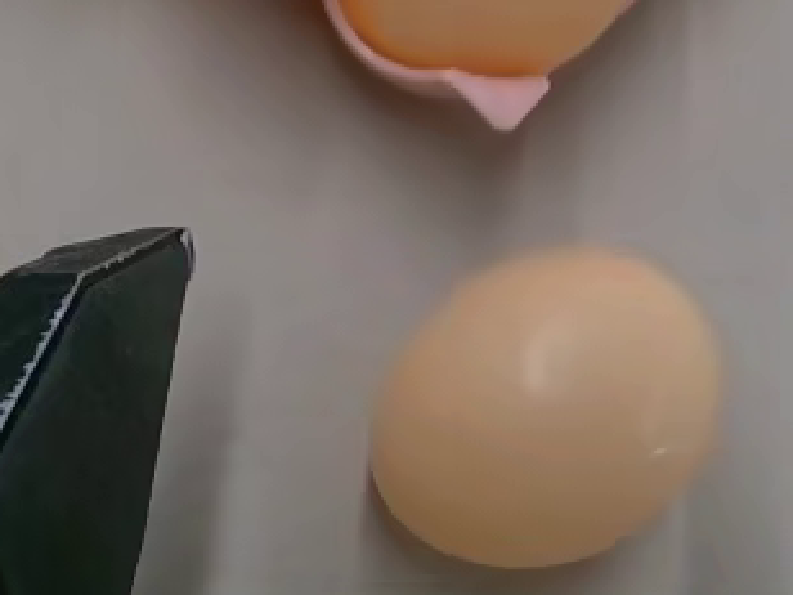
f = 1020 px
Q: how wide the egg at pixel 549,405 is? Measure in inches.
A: 1.4 in
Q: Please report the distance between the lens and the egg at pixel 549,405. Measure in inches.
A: 4.4 in
